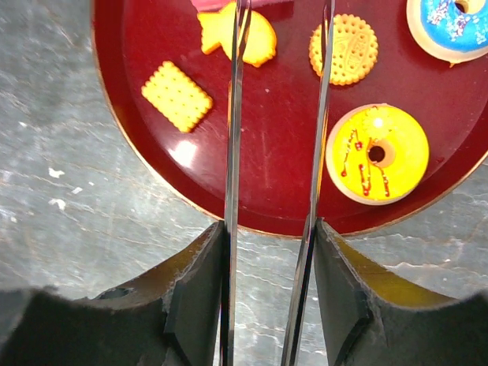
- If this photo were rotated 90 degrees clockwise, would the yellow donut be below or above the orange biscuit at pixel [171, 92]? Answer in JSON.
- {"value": "below"}
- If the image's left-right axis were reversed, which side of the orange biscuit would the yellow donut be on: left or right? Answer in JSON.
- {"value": "left"}
